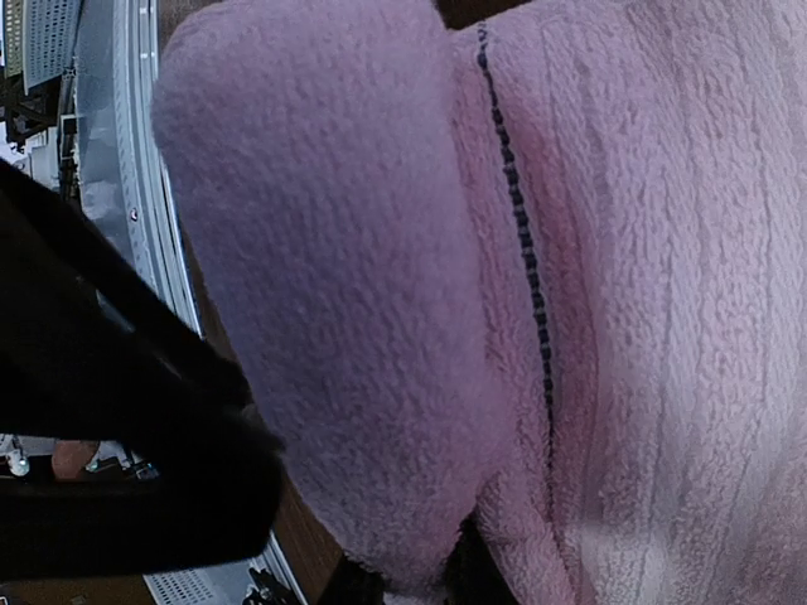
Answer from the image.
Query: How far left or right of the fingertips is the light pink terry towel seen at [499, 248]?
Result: right 1.2 cm
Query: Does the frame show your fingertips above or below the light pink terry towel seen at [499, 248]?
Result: below
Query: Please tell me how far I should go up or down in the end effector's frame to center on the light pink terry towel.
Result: up 6.8 cm
